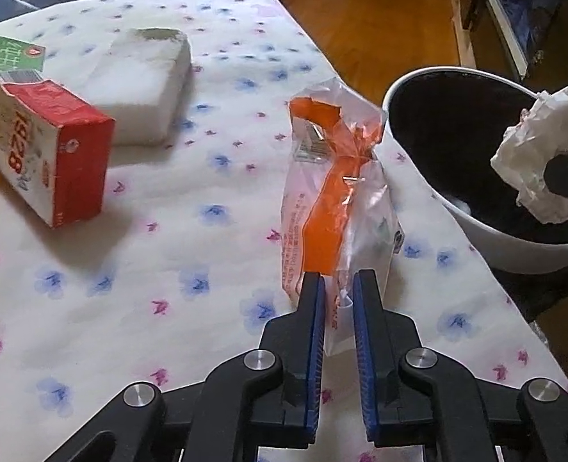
**Say how far point (52, 296) is from point (494, 91). Use inches.**
14.9in.

**Say how far point (324, 76) is from point (360, 459). Use inches.**
9.0in.

**Say how far point (54, 407) is from point (395, 286). Use inches.**
6.0in.

**Which is closer to where the photo was taken from, point (395, 286) or point (360, 459)?**
Point (360, 459).

**Point (52, 296) is further than point (54, 407) by how much (inches)?**
1.1in.

**Report the depth value at point (324, 76). Use inches.**
10.1in.

